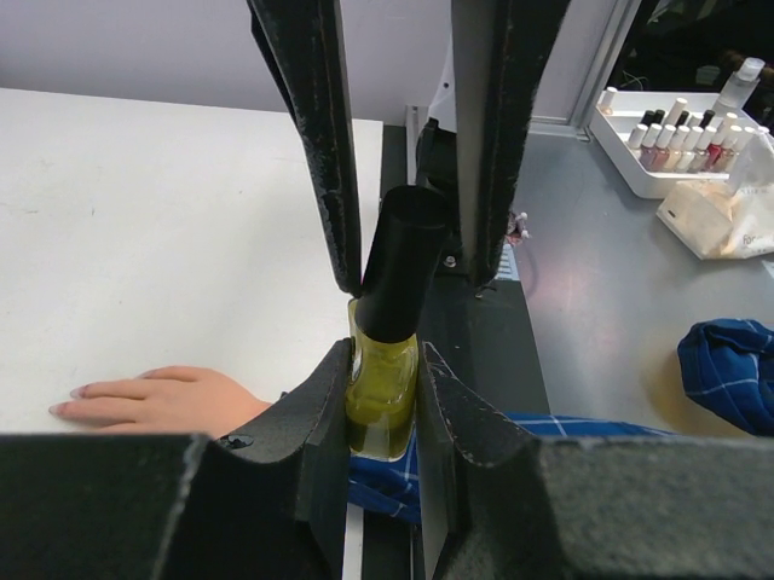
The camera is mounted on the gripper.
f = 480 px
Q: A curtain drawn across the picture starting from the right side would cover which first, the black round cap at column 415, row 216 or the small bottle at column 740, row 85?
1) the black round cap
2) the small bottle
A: 2
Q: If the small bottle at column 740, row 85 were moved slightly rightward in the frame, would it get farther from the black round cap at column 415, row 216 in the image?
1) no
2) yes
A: 2
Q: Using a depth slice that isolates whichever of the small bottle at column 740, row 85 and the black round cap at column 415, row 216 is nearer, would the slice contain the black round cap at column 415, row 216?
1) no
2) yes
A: 2
